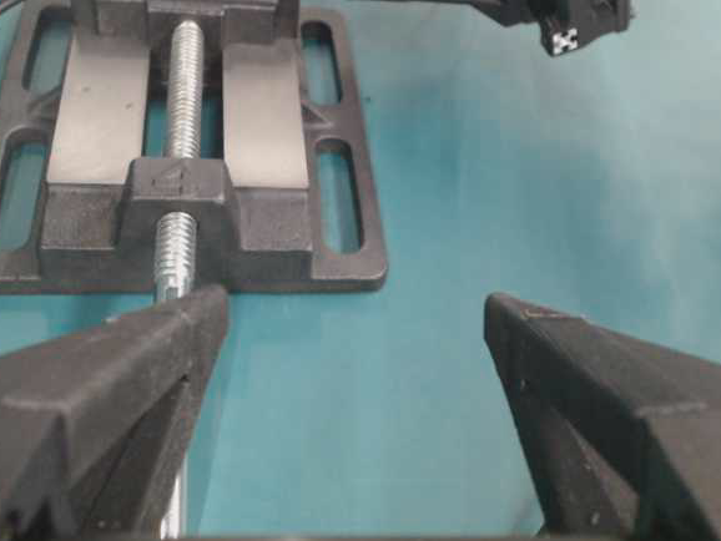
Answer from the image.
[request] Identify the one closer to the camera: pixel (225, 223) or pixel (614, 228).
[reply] Pixel (225, 223) is in front.
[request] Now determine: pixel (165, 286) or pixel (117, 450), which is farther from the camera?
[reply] It would be pixel (165, 286).
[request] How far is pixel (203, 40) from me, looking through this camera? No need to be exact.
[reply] About 14 inches.
